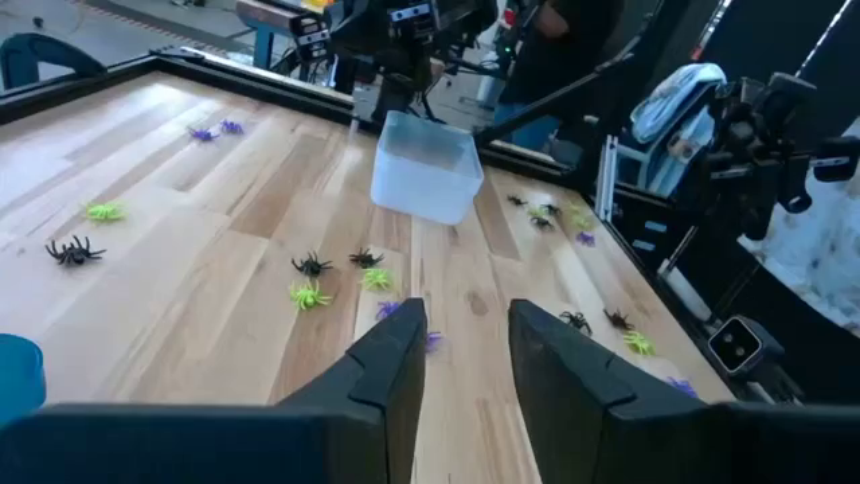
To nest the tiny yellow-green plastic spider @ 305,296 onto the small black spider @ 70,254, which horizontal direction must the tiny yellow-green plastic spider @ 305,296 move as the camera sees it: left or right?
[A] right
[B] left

B

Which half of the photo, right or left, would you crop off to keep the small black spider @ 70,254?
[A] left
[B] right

B

